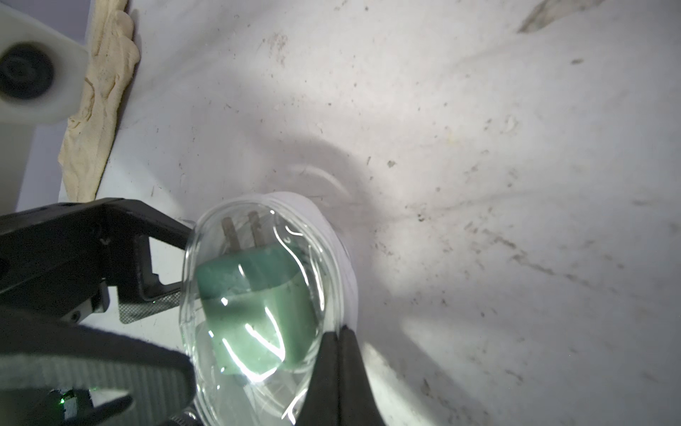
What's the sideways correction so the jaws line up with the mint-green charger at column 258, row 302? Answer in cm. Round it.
Probably 3 centimetres to the left.
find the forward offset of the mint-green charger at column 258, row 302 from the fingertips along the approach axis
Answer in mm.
Roughly 7 millimetres.
